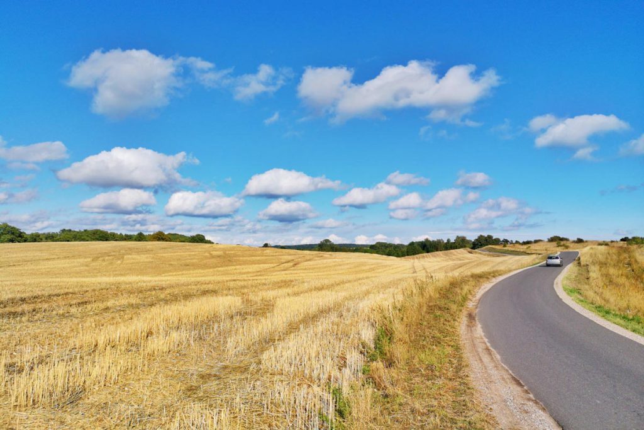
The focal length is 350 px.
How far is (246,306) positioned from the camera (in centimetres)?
1970

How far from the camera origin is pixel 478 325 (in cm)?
1466

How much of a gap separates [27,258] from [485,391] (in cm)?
5574

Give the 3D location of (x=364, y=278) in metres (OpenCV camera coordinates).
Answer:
(4.48, 6.70, 36.97)

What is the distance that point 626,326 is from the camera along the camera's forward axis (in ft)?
44.6

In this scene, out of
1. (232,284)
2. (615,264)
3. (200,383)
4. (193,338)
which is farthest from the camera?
(615,264)

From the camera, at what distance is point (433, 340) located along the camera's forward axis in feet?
39.1

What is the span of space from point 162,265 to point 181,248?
1739cm

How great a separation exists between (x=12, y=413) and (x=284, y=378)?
5.46m

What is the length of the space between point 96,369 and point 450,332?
37.7ft

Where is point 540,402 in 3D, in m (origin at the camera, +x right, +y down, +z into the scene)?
(4.46, 3.82, 7.15)

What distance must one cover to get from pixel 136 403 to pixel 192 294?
1726 cm

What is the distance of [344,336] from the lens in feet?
40.8

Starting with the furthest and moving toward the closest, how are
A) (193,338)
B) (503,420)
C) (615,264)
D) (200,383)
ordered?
(615,264) > (193,338) > (200,383) > (503,420)

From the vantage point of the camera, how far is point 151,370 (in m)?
9.41

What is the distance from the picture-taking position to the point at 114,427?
254 inches

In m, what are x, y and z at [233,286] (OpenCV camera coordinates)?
(-7.15, 5.80, 28.38)

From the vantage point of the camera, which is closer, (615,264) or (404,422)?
(404,422)

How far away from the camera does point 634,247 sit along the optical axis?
50.7 m

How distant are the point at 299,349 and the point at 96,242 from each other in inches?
2727

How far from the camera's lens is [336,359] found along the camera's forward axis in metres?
9.80

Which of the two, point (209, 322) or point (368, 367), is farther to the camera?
point (209, 322)

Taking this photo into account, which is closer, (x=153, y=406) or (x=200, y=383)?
(x=153, y=406)
